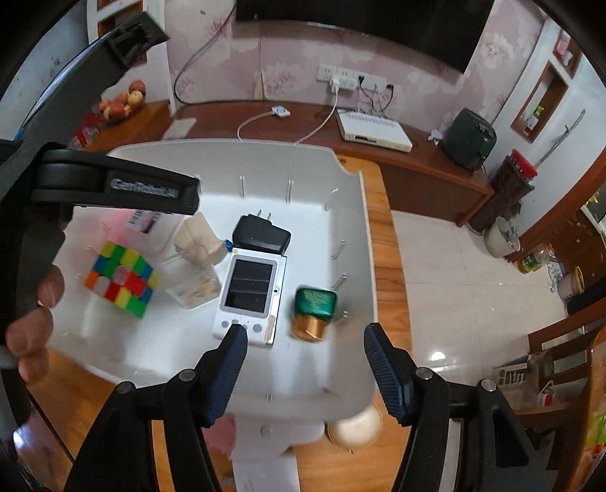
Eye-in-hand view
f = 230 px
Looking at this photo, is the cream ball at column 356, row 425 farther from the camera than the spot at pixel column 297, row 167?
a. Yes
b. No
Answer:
b. No
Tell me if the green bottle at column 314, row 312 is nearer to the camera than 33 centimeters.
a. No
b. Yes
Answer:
b. Yes
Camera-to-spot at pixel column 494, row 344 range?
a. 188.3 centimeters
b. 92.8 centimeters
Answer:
b. 92.8 centimeters
